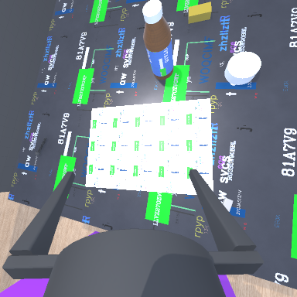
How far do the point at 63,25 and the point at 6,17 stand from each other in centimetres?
18.7

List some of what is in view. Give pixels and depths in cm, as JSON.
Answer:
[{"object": "block", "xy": [199, 12], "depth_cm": 39.2}, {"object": "cap", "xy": [242, 68], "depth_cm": 34.7}, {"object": "bottle", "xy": [158, 40], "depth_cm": 28.9}, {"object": "bolt", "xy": [40, 148], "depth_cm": 43.5}]

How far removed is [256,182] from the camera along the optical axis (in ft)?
1.095

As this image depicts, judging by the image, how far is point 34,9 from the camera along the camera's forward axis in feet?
1.882

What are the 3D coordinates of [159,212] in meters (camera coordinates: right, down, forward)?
(0.023, 0.139, 0.357)

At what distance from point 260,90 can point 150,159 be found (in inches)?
10.61

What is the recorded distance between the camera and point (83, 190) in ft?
1.311

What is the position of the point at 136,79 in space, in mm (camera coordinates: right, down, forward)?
(-33, -177, 419)

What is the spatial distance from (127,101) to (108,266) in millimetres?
400

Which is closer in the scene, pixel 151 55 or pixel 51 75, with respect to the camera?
pixel 151 55

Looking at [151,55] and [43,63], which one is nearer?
[151,55]

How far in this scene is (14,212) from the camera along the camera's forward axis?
3.892 ft

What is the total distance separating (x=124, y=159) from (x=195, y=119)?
0.619 ft

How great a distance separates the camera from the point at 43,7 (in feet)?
2.000

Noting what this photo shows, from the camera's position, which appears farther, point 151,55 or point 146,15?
point 151,55

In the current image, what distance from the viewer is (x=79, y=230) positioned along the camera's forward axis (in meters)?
1.062

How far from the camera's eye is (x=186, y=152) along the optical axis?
0.367 m

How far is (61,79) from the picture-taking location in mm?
470
